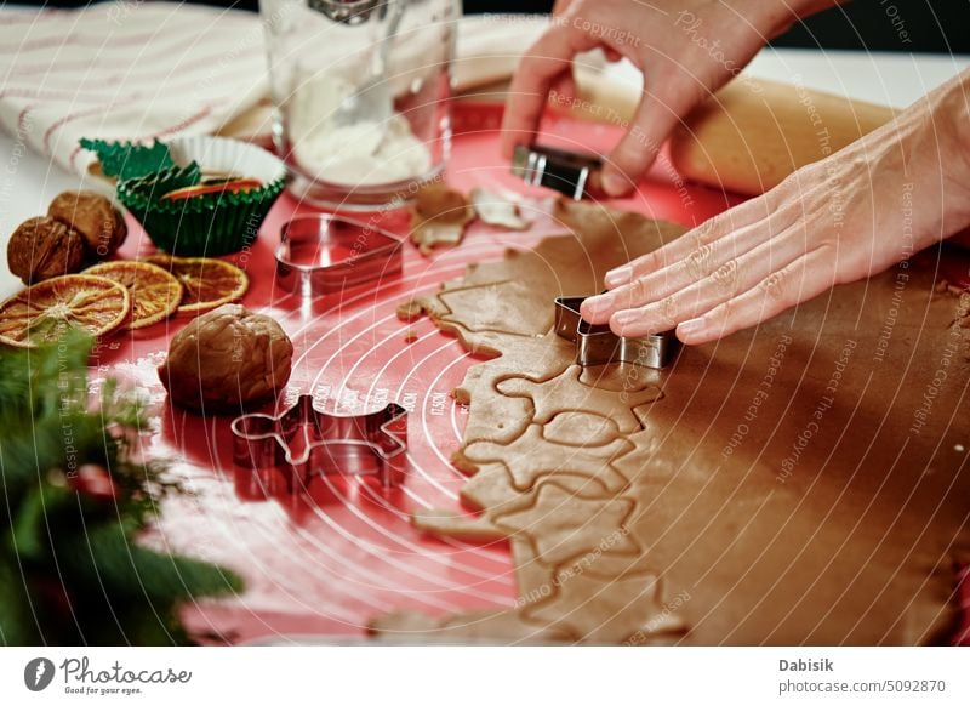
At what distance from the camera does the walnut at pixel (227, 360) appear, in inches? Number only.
20.2
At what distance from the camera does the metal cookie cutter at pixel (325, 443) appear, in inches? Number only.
19.8
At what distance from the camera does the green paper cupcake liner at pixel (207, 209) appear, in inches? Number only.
23.7
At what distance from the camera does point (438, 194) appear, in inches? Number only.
26.9
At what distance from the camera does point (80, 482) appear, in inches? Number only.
19.4
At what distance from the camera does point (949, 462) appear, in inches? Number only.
20.1
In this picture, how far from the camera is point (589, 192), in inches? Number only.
27.2
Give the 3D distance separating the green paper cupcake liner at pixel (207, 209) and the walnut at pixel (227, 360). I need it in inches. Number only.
4.3
